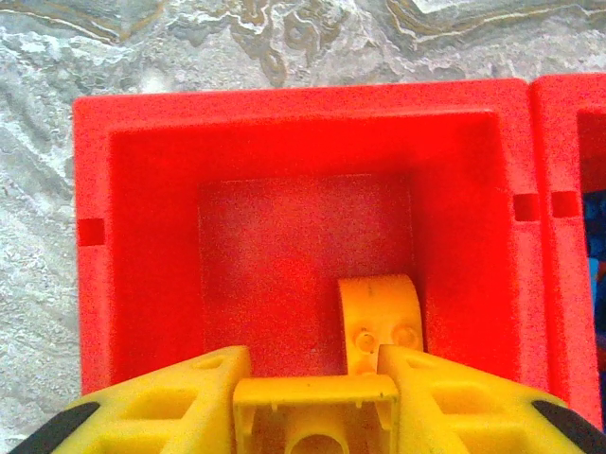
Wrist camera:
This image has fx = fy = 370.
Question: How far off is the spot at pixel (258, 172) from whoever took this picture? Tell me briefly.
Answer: The depth of the spot at pixel (258, 172) is 6.1 inches.

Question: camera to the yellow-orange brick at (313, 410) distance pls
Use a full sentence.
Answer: The camera's distance to the yellow-orange brick at (313, 410) comes out to 3.0 inches.

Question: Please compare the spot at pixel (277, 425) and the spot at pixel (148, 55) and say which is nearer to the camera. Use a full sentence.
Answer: Comparing how far the spot at pixel (277, 425) and the spot at pixel (148, 55) are from the camera, the nearer is the spot at pixel (277, 425).

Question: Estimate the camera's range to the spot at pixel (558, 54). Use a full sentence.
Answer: The camera is separated from the spot at pixel (558, 54) by 7.1 inches.

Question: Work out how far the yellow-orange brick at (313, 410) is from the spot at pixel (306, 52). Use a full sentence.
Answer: The straight-line distance between the yellow-orange brick at (313, 410) and the spot at pixel (306, 52) is 6.2 inches.

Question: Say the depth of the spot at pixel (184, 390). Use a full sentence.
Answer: The distance from the camera to the spot at pixel (184, 390) is 2.8 inches.

